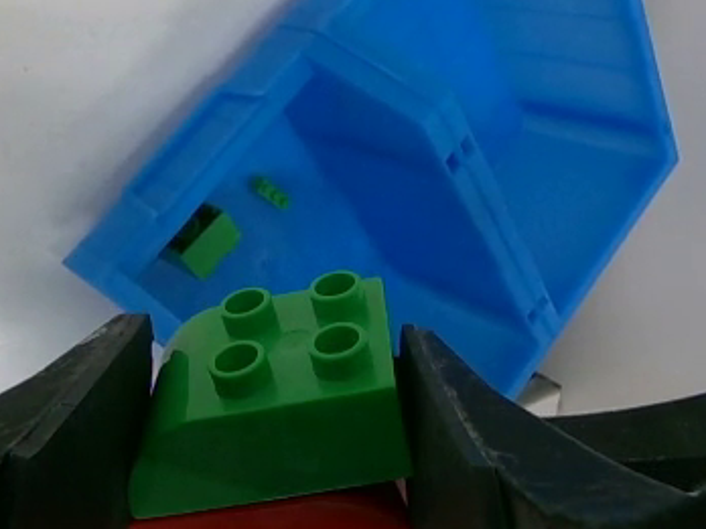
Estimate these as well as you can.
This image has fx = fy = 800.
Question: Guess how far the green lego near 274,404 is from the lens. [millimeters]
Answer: 121

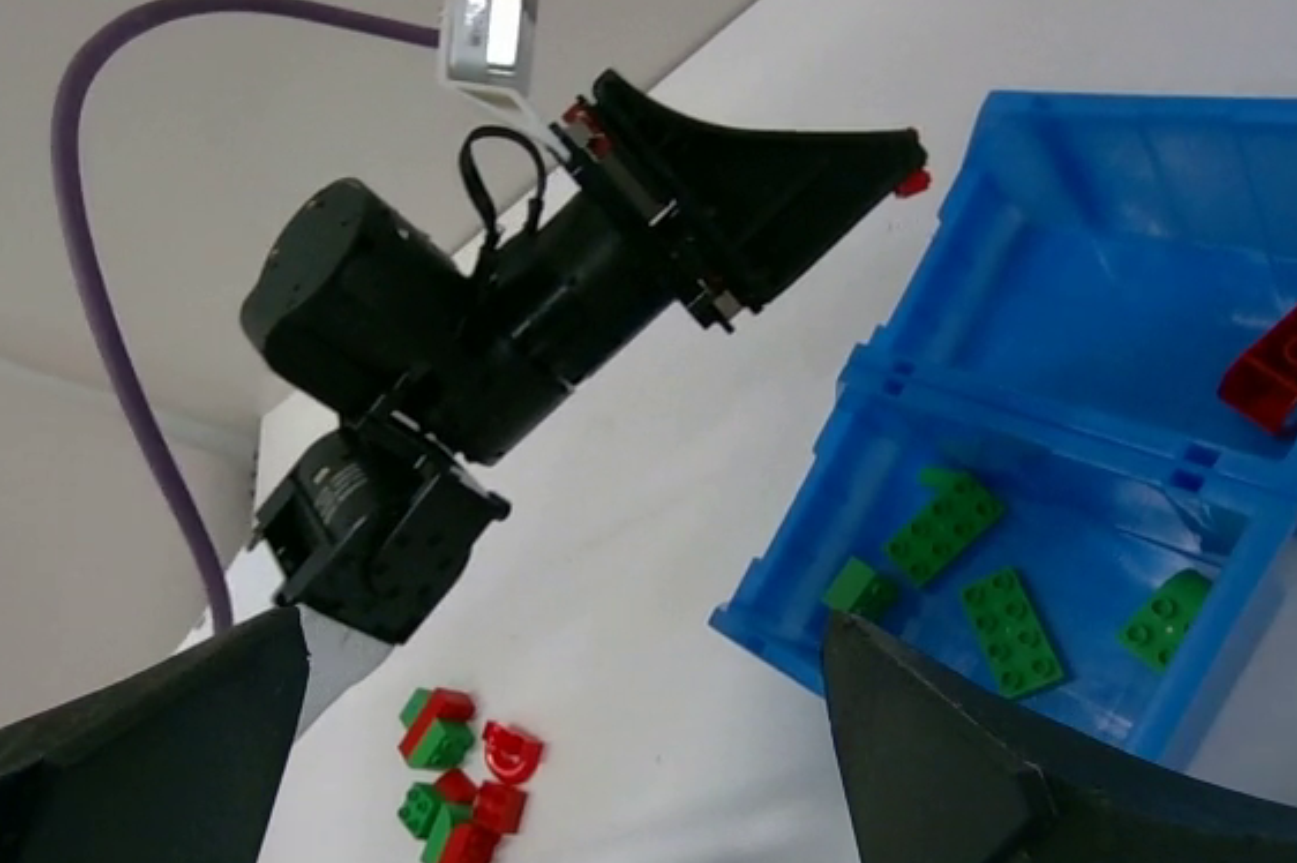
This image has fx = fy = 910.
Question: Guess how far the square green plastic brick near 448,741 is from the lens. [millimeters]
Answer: 707

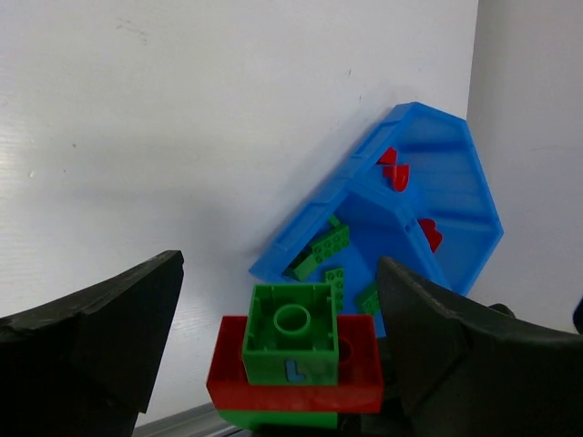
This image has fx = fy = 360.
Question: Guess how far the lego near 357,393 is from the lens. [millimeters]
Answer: 127

